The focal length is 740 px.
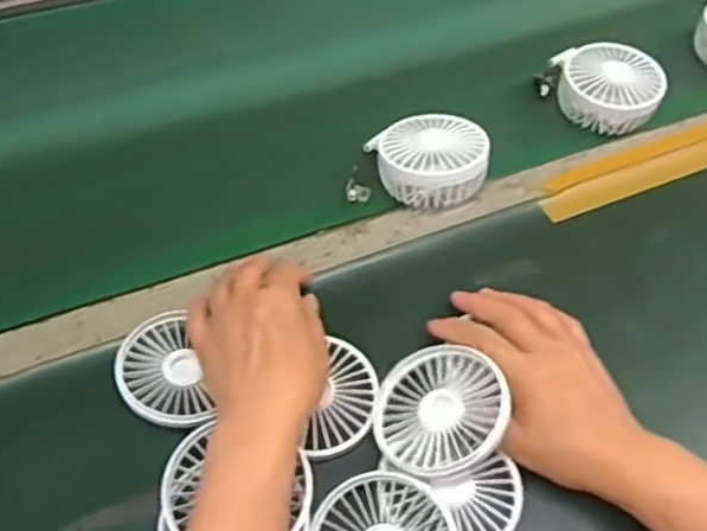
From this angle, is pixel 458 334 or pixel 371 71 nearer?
pixel 458 334

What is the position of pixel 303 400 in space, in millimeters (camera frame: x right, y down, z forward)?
(-29, 79, 436)

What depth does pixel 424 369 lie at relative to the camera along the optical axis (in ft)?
1.65

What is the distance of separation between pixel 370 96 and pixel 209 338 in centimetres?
51.3

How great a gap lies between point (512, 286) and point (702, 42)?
14.12 inches

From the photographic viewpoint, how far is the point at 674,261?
1.906 ft

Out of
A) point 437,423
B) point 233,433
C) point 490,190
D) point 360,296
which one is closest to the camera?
point 233,433

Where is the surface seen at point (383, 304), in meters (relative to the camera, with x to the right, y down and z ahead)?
(0.021, 0.028, 0.543)

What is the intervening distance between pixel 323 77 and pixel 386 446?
54.7 centimetres

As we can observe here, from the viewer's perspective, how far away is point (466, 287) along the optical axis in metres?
0.56

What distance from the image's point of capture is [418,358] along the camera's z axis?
1.668ft

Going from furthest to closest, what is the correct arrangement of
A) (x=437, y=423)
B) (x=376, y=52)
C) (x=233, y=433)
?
(x=376, y=52), (x=437, y=423), (x=233, y=433)

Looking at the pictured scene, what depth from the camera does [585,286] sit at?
1.873 feet

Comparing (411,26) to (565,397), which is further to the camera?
(411,26)

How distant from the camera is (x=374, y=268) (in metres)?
0.56

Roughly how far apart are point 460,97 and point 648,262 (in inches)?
15.94

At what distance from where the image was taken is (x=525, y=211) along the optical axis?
61.2 centimetres

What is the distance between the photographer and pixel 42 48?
2.485 feet

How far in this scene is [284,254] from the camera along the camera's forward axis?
1.873 feet

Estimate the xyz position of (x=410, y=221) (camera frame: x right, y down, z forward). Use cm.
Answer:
(4.6, -3.6, 59.9)

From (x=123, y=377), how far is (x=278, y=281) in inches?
4.78

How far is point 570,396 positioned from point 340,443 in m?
0.15
